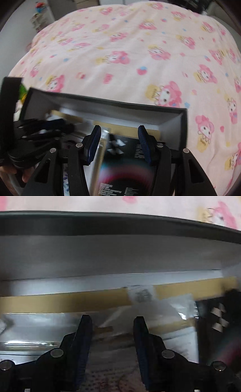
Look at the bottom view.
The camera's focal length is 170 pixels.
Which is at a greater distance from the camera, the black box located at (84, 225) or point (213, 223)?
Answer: point (213, 223)
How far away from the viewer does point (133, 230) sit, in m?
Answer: 0.069m
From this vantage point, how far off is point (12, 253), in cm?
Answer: 7.4cm
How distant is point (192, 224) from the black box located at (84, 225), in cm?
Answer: 4.9cm
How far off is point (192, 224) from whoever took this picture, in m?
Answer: 0.070m
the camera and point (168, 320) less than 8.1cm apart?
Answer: no
